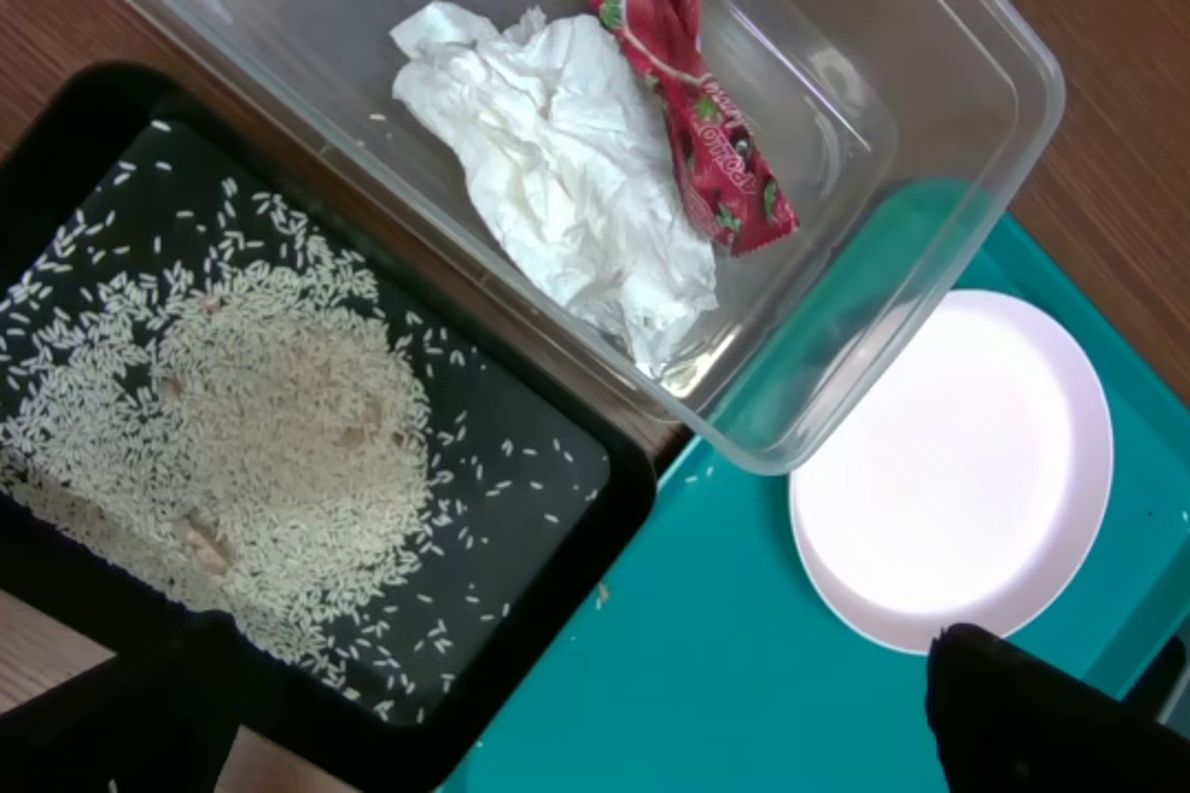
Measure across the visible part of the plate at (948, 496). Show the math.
Physical size ~ 18.5 cm
Opposite edges: (848, 622), (1083, 353)
Size in pixels = sqrt((1083 - 848)**2 + (622 - 353)**2) = 357 px
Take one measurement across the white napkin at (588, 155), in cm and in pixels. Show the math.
Physical size ~ 8.6 cm
Opposite edges: (490, 226), (657, 107)
Size in pixels = sqrt((657 - 490)**2 + (226 - 107)**2) = 205 px
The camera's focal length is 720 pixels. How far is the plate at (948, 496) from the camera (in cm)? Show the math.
Depth = focal length * physical size / size in pixels = 720 * 18.5 / 357 = 37.3 cm
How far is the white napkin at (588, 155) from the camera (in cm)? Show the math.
Depth = focal length * physical size / size in pixels = 720 * 8.6 / 205 = 30.2 cm
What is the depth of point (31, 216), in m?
0.278
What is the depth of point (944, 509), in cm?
37.9
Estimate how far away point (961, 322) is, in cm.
36.3
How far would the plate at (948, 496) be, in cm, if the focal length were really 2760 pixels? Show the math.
Depth = focal length * physical size / size in pixels = 2760 * 18.5 / 357 = 143.0 cm
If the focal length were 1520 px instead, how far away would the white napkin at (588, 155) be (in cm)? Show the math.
Depth = focal length * physical size / size in pixels = 1520 * 8.6 / 205 = 63.8 cm
